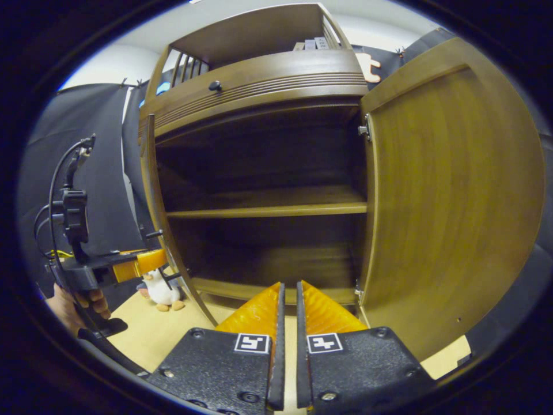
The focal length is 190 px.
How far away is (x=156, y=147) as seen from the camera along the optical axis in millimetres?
427

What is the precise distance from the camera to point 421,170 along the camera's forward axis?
137 millimetres

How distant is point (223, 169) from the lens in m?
0.66

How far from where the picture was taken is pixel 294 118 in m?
0.38

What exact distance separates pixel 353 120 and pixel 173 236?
24.53 inches

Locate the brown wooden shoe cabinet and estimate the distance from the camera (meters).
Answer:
[253, 80], 0.274 meters

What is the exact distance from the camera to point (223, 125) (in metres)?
0.36

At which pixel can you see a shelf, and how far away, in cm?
(266, 210), 36.3 cm

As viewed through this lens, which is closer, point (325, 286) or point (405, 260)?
point (405, 260)

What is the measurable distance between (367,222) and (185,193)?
544 millimetres

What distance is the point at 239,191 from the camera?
63.2cm

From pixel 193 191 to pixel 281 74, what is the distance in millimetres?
502

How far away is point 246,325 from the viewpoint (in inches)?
3.10

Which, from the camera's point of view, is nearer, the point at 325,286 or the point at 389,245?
the point at 389,245

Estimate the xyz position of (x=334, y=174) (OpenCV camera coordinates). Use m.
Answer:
(0.194, -0.127, 0.586)

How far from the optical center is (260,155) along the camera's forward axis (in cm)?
62.0

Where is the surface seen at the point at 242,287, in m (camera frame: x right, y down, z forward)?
(-0.107, 0.276, 0.513)

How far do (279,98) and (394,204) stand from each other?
270mm

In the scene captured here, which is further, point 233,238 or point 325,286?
point 233,238
